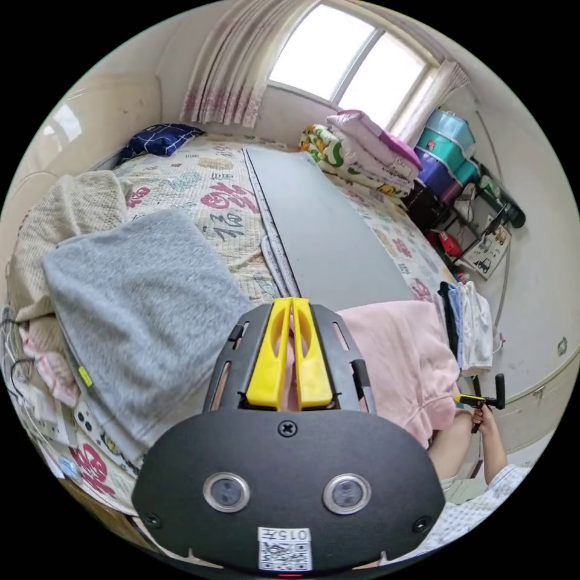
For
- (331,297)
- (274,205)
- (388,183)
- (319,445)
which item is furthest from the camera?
(388,183)

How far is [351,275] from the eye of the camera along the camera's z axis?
0.485m

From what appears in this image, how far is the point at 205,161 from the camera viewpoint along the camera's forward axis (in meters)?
0.669

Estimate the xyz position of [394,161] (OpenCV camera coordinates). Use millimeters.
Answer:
(840, -1100, 963)

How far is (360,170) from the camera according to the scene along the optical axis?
1054mm

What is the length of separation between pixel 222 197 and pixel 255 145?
3.515 feet

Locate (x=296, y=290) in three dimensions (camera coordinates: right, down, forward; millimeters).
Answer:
(12, -14, 401)

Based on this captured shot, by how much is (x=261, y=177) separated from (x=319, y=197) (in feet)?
0.994

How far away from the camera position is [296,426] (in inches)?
1.87

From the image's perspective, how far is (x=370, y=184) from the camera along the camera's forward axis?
3.851 feet

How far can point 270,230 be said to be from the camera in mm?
503

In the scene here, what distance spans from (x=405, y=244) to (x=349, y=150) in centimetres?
76.8

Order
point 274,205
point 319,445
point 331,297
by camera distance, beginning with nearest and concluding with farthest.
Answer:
1. point 319,445
2. point 331,297
3. point 274,205

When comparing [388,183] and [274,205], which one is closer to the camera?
[274,205]

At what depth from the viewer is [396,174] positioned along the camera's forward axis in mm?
1073

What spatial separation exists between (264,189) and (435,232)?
7.632 feet

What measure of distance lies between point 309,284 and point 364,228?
0.508 meters

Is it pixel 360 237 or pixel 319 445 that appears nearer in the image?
pixel 319 445

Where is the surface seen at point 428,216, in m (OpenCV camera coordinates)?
(1.791, -1.041, 1.646)

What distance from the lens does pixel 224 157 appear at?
76.1 centimetres

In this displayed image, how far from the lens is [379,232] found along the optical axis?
81.3 centimetres

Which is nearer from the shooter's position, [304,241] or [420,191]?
[304,241]

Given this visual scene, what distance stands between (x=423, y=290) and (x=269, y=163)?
111.4cm
